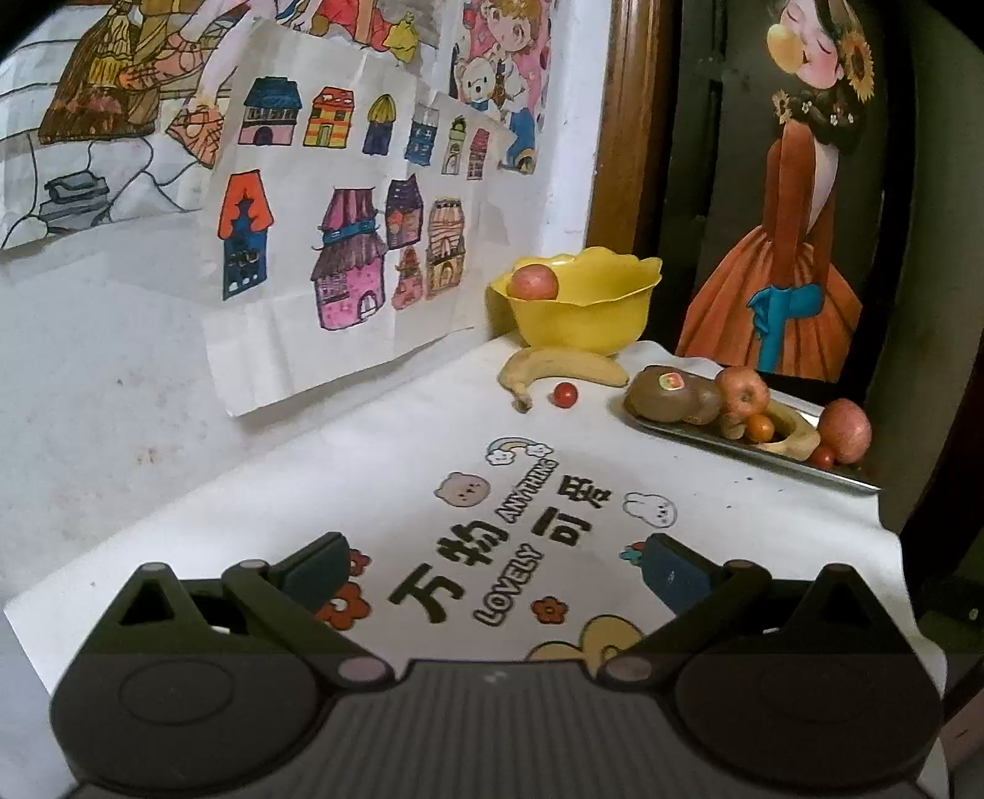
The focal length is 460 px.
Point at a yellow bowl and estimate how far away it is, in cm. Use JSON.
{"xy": [599, 311], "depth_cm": 48.1}
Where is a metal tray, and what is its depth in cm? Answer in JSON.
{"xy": [849, 478], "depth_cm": 33.8}
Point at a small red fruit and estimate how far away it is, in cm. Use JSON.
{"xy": [565, 392], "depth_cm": 43.6}
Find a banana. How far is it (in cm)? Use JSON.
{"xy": [531, 364], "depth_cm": 47.4}
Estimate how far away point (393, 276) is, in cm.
37.2
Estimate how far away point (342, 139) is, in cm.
26.9
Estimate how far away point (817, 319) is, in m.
0.936
